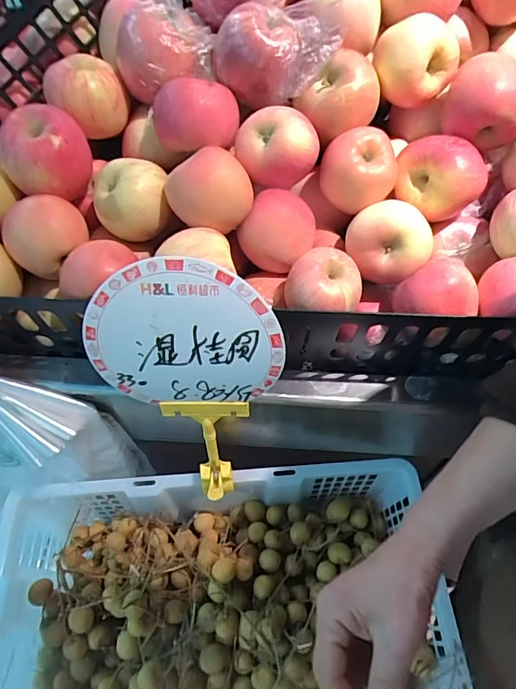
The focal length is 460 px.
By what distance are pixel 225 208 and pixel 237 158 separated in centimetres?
5.4

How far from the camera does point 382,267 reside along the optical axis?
0.408m

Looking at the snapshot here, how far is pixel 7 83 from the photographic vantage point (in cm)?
50.4

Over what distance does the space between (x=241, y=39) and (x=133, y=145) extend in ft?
0.488

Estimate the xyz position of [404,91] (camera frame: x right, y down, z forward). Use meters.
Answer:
(0.137, -0.237, 0.430)

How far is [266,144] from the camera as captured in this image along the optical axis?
400 millimetres

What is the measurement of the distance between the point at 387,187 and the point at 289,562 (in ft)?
1.438

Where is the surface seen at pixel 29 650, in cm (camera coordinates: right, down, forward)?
(-25.8, 34.6, 52.0)

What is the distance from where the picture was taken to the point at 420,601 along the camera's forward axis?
0.306 m

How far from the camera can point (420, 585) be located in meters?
0.308

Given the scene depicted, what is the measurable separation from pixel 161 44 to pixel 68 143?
12.2cm

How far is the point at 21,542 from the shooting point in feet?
1.798

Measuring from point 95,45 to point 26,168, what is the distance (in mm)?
226

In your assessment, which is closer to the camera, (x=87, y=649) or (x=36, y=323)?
(x=36, y=323)

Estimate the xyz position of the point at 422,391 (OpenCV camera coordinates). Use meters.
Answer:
(0.165, 0.047, 0.460)

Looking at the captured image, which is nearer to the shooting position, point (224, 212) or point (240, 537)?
point (224, 212)

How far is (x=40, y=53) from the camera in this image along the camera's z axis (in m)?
0.505

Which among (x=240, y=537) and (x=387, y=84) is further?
(x=240, y=537)

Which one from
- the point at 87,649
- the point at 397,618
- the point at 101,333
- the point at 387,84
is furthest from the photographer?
the point at 87,649

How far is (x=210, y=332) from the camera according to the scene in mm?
377

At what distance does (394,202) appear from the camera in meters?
0.413

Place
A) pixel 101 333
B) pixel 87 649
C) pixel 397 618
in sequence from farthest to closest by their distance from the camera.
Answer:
1. pixel 87 649
2. pixel 101 333
3. pixel 397 618

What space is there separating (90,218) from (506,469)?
0.413 metres
